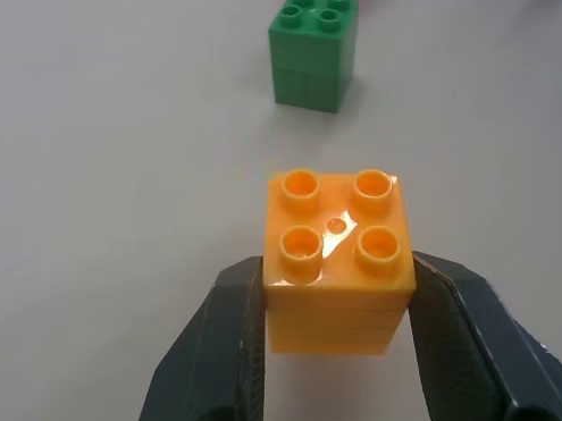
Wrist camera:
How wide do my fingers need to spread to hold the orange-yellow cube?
about 31 mm

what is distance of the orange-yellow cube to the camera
about 95 mm

